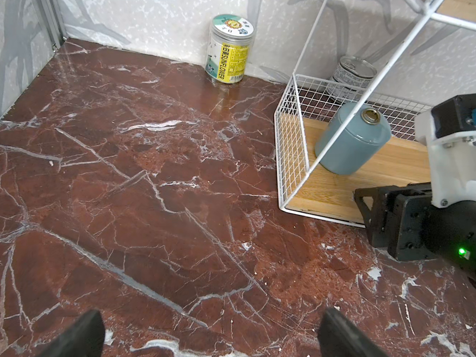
Measure the gap from the fingertips to the small blue canister. Use mm. Number only.
=> 326
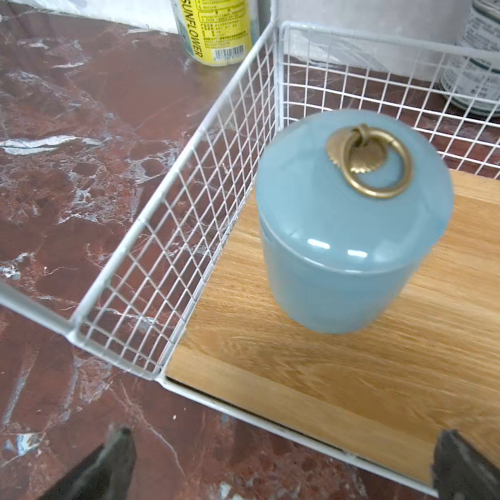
Measure the gap from the fingertips to the small blue canister. Use mm. Number only.
=> 81
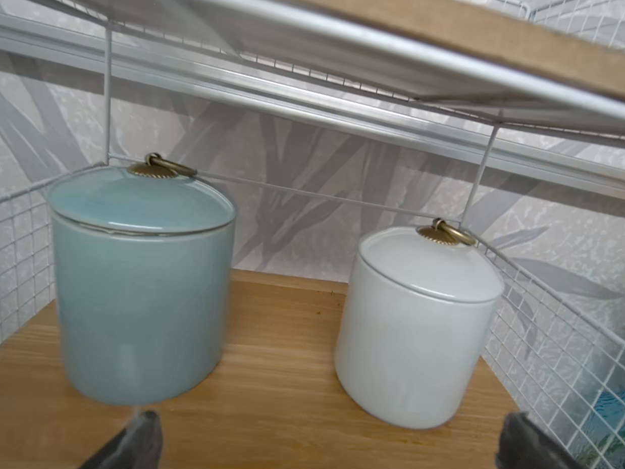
Measure the gap from the fingertips to the white canister at (425, 287). Use mm. Number only.
=> 74
